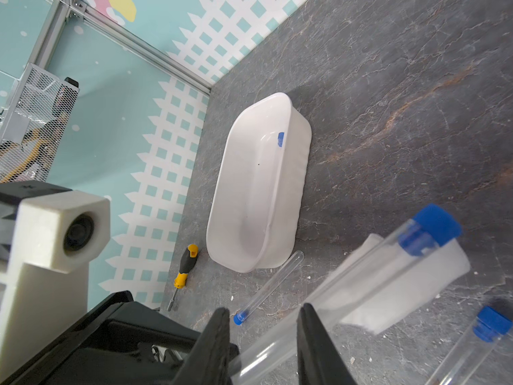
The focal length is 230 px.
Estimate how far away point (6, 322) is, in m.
0.099
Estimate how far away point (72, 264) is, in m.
0.109
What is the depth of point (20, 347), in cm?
10.7
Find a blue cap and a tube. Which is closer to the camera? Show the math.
Blue cap: at (493, 325), depth ≈ 15.8 cm
Tube: at (296, 259), depth ≈ 31.0 cm
Depths: 15.8 < 31.0
Closer: blue cap
